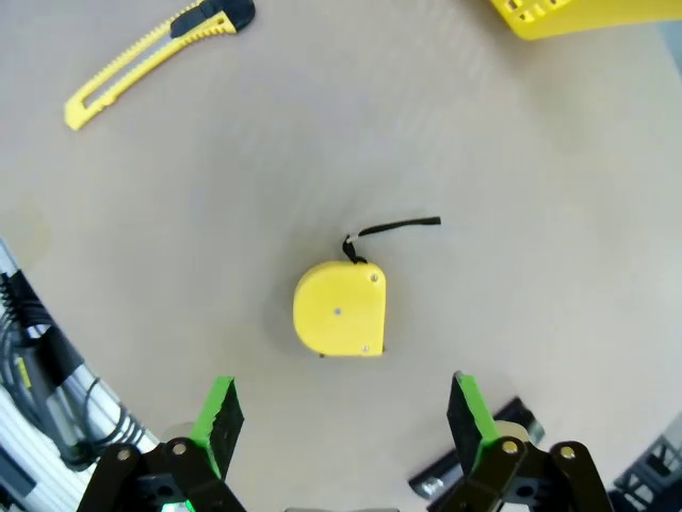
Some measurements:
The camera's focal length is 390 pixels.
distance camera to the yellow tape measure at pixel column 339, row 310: 23.2 cm
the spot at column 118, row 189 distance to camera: 22.2 cm
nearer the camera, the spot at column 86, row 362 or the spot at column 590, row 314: The spot at column 86, row 362
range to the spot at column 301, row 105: 22.5 cm
